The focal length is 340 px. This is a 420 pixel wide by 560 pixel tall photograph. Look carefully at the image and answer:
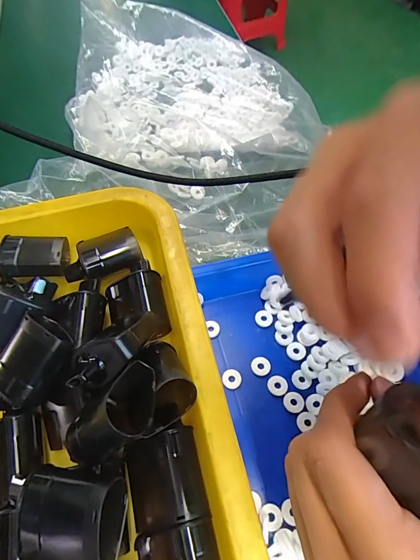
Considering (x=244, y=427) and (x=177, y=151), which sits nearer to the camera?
(x=244, y=427)

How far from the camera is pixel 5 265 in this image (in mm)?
220

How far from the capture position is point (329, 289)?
10.2 centimetres

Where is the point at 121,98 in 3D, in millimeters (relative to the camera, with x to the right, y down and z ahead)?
(-103, -211, 402)

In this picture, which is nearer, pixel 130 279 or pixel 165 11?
pixel 130 279

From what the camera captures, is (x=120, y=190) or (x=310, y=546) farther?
(x=120, y=190)

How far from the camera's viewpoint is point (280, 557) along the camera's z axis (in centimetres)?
18.2

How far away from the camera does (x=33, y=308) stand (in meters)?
0.20

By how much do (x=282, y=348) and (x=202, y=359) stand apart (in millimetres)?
88

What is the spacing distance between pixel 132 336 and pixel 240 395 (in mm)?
98

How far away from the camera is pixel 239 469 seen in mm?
155

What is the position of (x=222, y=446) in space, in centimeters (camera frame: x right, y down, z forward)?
(0.6, 8.0, 16.0)

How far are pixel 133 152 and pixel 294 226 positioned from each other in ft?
0.97

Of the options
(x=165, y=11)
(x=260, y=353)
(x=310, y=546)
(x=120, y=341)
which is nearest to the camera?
(x=310, y=546)

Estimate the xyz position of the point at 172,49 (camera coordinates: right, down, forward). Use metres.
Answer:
(-0.050, -0.309, 0.469)

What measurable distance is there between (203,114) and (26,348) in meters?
0.32

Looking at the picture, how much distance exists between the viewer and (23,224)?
0.24 metres

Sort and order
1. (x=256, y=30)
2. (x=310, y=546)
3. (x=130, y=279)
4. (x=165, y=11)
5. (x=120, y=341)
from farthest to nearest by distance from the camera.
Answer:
(x=256, y=30), (x=165, y=11), (x=130, y=279), (x=120, y=341), (x=310, y=546)

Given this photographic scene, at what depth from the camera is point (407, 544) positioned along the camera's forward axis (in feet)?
0.33

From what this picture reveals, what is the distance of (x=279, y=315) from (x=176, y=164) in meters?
0.18

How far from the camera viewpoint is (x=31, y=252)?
251 millimetres

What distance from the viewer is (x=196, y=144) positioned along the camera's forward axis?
366 millimetres

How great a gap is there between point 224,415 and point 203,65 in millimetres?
451
